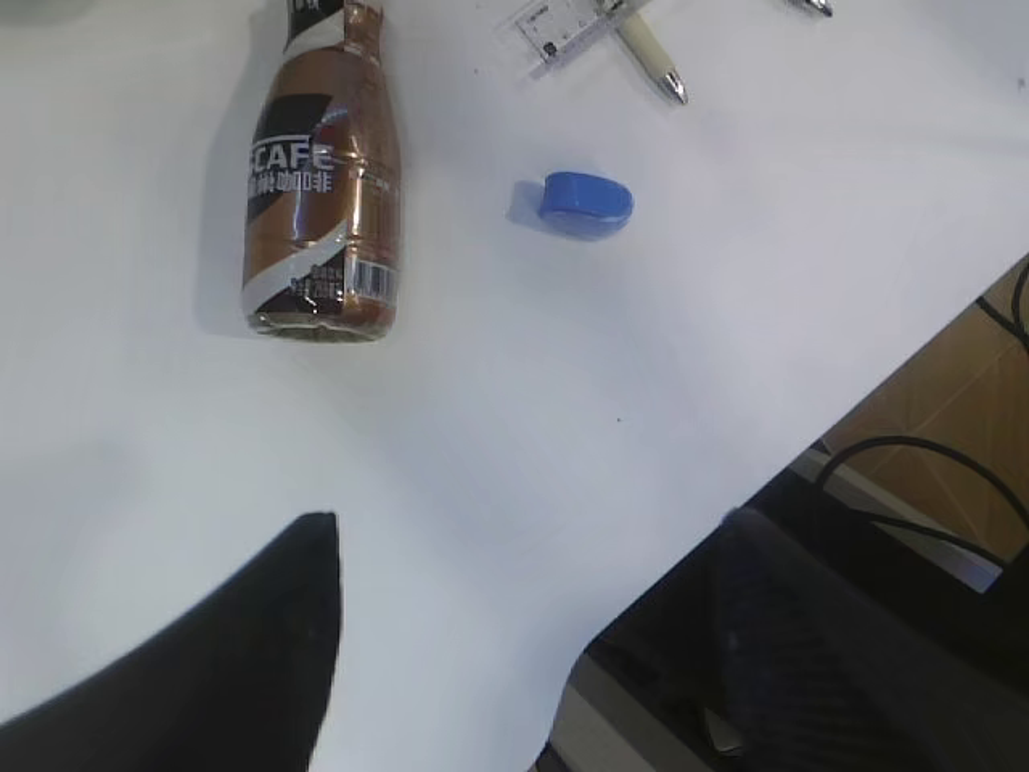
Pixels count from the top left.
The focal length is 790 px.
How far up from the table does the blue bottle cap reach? 1.4 inches
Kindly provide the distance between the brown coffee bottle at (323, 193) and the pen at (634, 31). 7.0 inches
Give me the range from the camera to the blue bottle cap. 13.1 inches
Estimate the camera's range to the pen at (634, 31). 14.7 inches
